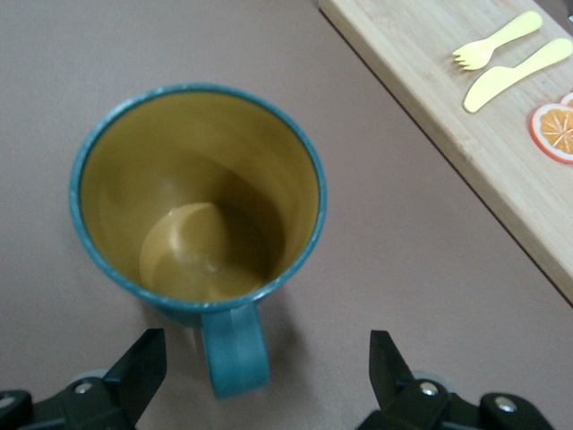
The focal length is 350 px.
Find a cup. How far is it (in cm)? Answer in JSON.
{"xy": [198, 184], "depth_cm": 18.2}
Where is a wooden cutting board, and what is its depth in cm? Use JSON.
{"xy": [406, 39], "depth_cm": 29.8}
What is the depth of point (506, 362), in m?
0.214
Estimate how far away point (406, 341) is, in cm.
20.6
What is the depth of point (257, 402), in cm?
17.6
